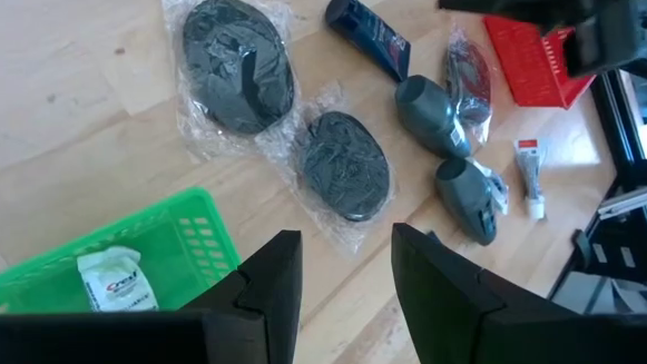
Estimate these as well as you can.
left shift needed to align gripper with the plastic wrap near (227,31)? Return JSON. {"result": true}
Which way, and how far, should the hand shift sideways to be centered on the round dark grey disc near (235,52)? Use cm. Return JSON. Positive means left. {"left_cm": 6.4}
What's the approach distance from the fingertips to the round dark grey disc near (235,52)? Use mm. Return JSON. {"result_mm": 169}
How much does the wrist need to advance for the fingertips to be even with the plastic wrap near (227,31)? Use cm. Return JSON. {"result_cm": 17.3}
